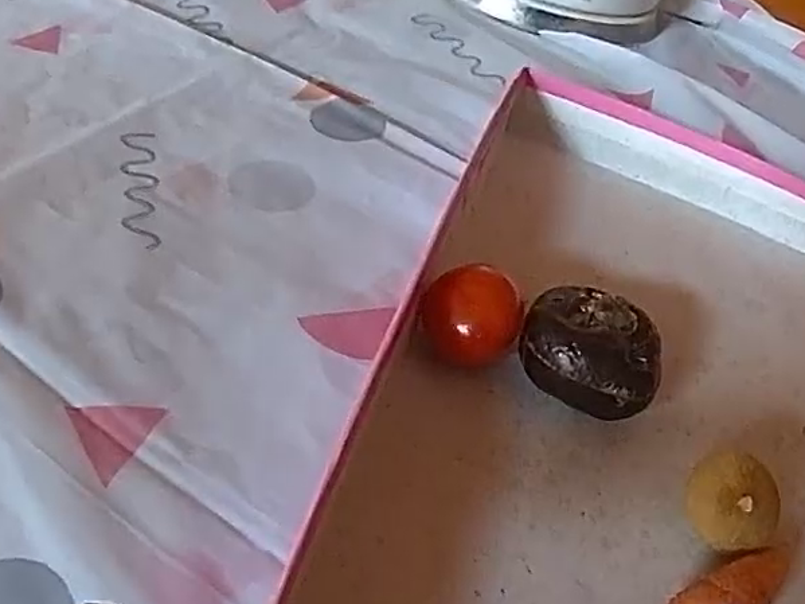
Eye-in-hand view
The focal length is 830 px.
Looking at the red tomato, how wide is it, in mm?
28 mm

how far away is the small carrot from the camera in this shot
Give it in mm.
184 mm

